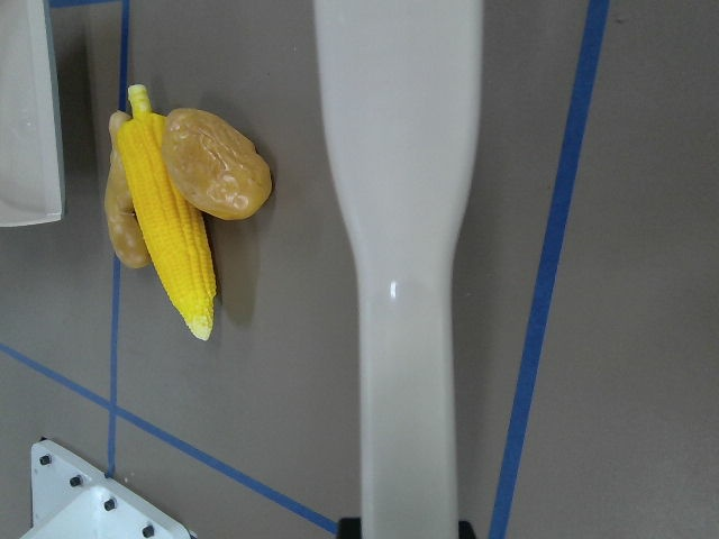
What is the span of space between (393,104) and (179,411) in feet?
1.390

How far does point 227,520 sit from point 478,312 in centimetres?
30.6

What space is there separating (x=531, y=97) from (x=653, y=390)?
0.170 metres

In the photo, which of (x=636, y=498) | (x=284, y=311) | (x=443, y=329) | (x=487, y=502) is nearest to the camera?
(x=443, y=329)

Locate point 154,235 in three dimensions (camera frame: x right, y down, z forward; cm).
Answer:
(-15.8, -2.5, 39.9)

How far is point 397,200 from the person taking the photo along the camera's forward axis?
133 mm

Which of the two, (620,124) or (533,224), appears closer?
(620,124)

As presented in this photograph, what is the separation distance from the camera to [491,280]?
0.311 meters

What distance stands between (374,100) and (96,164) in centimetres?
45.6

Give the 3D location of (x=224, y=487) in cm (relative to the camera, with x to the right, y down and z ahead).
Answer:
(-12.0, 19.3, 45.5)

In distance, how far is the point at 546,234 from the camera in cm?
29.2

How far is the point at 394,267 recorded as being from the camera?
13.4 centimetres

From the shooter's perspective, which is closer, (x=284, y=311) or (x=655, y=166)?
(x=655, y=166)

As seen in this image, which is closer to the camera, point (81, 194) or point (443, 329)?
point (443, 329)

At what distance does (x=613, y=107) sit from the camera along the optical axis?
268mm

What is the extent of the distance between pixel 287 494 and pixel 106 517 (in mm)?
240

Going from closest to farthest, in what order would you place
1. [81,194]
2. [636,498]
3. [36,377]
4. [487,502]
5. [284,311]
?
[636,498] < [487,502] < [284,311] < [81,194] < [36,377]

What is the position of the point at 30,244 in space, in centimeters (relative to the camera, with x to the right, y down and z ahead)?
(-37.2, -2.7, 58.4)

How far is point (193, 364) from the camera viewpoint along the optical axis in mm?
460

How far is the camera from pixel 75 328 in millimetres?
553

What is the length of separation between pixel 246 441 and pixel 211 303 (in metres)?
0.121

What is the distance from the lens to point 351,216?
138mm

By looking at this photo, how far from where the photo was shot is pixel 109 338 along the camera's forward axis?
0.523 meters
